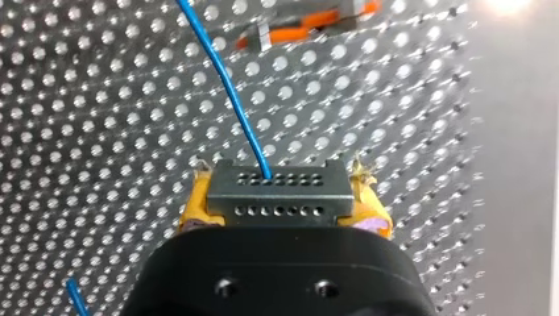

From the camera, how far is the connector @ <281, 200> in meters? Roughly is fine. 0.12 meters
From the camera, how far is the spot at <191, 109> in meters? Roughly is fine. 0.29 meters
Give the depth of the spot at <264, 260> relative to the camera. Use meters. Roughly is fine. 0.08 meters
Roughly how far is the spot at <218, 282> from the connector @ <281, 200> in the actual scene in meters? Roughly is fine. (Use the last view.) 0.04 meters
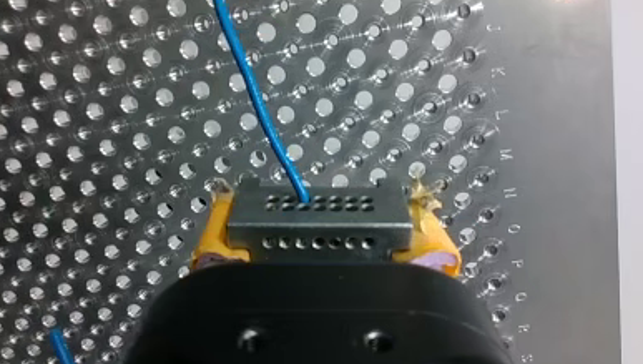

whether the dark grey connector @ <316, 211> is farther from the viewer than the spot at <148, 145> no
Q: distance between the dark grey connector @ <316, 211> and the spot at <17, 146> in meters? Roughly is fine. 0.23 meters
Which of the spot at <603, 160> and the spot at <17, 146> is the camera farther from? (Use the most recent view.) the spot at <17, 146>
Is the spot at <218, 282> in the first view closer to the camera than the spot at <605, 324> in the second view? yes
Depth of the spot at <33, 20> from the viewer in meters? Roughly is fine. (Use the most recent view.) 0.25 meters
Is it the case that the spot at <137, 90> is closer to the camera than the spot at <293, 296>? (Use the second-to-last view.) no
